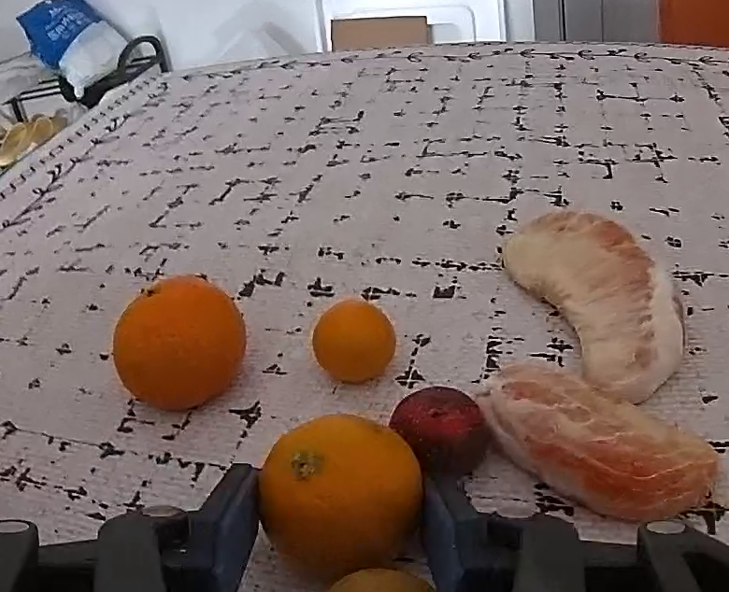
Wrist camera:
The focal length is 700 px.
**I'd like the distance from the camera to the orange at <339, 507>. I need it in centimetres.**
12.3 centimeters

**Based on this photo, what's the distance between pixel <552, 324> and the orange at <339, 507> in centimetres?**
12.1 centimeters

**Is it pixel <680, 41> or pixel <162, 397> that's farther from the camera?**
Pixel <680, 41>

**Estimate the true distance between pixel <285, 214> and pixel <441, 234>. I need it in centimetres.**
7.1 centimeters

